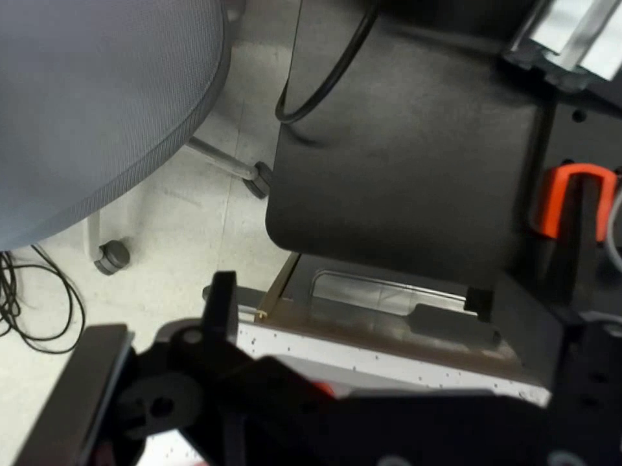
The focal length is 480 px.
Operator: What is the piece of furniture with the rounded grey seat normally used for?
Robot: Sitting on
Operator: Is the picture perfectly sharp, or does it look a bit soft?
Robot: A bit soft
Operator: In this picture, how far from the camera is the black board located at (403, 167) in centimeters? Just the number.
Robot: 25.5
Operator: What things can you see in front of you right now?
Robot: I can see a chair on casters, a flat black panel, black cables, an orange-red part and a pale floor.
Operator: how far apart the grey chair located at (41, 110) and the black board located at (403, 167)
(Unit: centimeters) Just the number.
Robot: 49.2
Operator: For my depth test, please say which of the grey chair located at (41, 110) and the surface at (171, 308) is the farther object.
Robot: surface at (171, 308)
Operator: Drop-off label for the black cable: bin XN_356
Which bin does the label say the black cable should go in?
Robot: The label says the black cable should go in bin XN_356.
